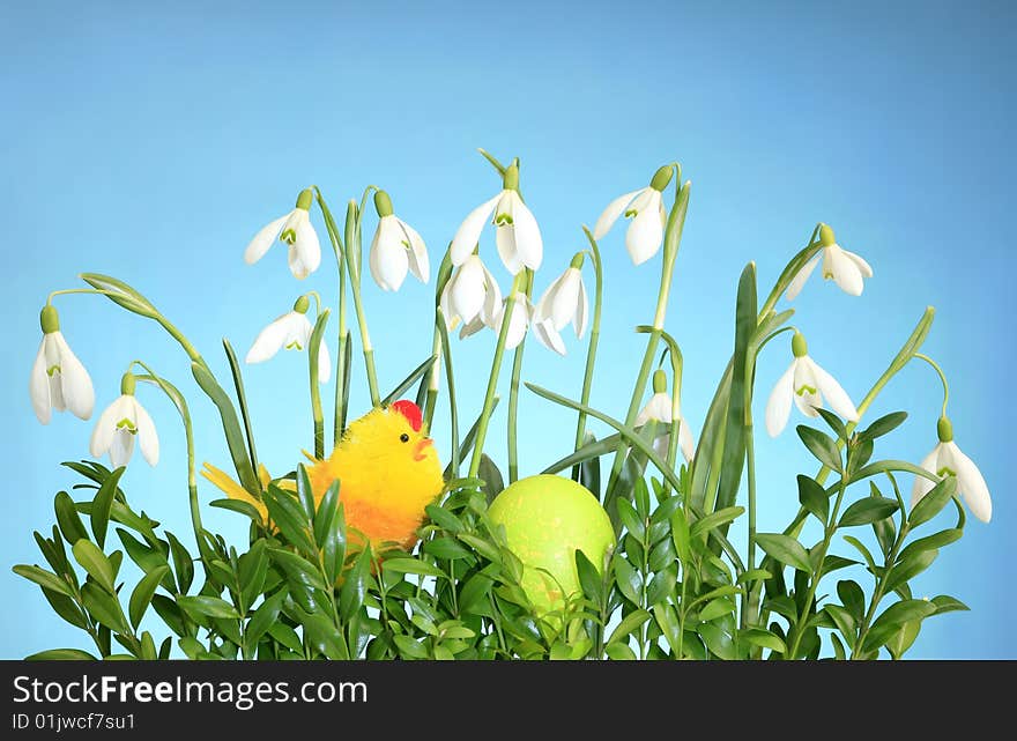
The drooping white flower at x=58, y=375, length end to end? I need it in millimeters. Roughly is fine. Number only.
33

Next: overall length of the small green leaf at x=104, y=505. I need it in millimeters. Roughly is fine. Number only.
22

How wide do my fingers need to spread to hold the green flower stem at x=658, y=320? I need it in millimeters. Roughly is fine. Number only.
3

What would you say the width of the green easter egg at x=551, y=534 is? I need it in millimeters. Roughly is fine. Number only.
37

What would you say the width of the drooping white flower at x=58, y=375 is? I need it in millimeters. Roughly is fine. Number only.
17

